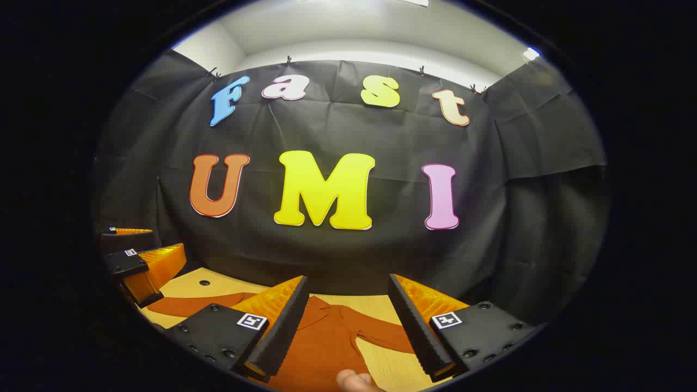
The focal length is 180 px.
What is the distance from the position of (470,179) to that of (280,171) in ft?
2.702

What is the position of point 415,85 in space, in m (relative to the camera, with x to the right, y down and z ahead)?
(0.403, -0.791, 0.794)

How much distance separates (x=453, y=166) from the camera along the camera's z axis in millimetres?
690

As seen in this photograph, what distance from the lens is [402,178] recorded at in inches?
25.76

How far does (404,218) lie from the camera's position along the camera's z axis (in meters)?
0.629

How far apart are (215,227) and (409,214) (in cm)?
74.5

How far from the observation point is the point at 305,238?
58.1cm

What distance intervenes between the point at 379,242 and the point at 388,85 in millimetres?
933

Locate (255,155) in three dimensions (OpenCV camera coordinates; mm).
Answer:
(-355, -192, 574)

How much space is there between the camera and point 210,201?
0.510 meters

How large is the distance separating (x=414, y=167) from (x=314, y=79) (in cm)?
71.9

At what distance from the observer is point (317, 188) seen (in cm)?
60.1

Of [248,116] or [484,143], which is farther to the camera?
[484,143]

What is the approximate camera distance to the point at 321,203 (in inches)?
23.46

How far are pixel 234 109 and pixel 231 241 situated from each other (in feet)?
2.099

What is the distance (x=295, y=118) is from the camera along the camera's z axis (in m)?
0.633

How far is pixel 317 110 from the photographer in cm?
67.3

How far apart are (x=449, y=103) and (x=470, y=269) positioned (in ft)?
3.447

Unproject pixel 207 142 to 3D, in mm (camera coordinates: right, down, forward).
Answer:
(-604, -277, 523)

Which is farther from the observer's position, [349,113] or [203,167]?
[349,113]
